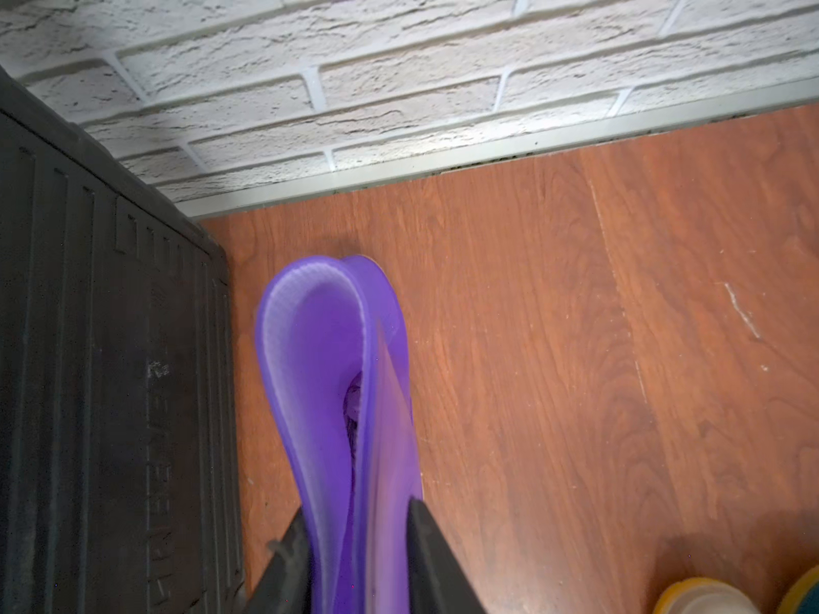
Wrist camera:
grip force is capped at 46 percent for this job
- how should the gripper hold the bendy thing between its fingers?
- gently, without squashing it
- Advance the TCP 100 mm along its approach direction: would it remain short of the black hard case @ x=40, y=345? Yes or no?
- no
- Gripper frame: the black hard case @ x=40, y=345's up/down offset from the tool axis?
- 2 mm up
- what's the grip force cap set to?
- the grip force is capped at 46 percent.
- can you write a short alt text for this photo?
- a gripper holds a floppy purple item above a wood-look surface, next to a black ridged case and a white brick-pattern wall.
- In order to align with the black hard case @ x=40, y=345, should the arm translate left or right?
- left
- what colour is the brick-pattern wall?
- the brick-pattern wall is white.
